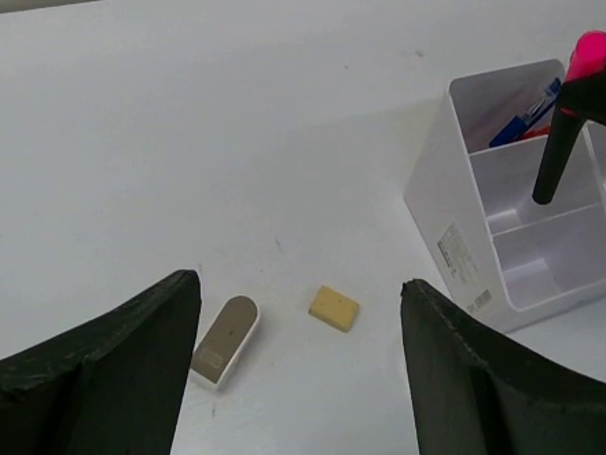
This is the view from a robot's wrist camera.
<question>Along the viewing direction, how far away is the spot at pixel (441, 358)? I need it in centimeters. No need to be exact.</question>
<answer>About 10 centimeters from the camera.</answer>
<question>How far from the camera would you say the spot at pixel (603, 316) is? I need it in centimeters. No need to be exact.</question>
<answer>It's roughly 43 centimeters from the lens.</answer>
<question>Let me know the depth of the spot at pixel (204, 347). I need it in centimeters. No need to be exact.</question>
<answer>35 centimeters, roughly.</answer>
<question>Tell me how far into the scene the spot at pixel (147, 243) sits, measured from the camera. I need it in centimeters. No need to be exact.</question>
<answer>Depth: 42 centimeters.</answer>
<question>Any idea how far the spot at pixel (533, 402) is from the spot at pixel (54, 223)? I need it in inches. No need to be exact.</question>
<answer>Roughly 17 inches.</answer>
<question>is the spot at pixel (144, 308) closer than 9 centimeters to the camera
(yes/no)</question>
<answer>No.</answer>
